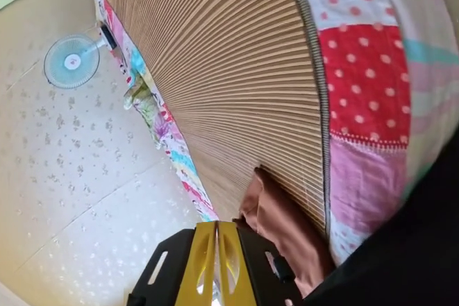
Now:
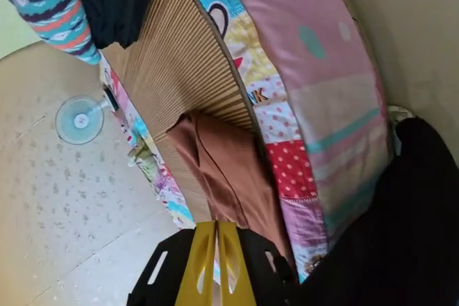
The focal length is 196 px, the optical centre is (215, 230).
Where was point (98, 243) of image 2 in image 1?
[95, 197]
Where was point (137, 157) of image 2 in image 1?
[134, 98]
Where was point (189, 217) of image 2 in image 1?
[193, 170]
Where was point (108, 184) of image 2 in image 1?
[105, 131]
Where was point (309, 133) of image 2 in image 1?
[408, 23]
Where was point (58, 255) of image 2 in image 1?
[52, 210]
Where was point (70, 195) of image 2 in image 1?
[63, 145]
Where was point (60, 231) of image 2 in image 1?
[54, 184]
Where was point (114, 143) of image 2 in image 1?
[112, 86]
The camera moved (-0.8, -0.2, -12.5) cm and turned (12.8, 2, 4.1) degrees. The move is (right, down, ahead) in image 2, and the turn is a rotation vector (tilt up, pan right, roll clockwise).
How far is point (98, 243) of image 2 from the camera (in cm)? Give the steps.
Same point in image 1: (95, 197)
Lens distortion: too large to triangulate
Estimated depth ≈ 122.4 cm
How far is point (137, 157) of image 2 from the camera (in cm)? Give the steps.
Same point in image 1: (134, 98)
Lens distortion: too large to triangulate
Estimated depth ≈ 83.8 cm
